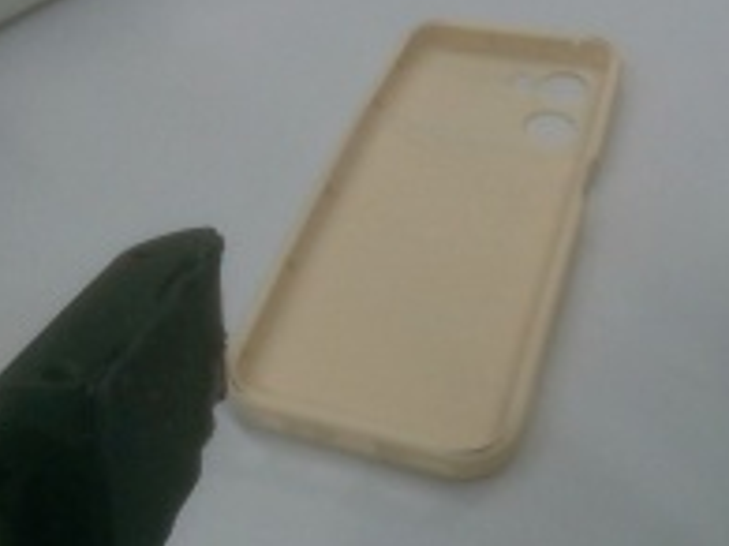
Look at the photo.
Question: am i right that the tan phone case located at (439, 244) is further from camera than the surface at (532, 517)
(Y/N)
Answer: Y

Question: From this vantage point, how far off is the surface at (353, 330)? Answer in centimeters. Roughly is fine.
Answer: 23 centimeters

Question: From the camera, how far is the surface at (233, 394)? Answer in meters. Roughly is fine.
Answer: 0.23 meters

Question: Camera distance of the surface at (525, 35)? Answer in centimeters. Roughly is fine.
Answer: 29 centimeters

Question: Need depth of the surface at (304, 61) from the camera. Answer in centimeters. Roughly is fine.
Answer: 31 centimeters

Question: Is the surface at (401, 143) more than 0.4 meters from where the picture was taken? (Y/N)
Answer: N

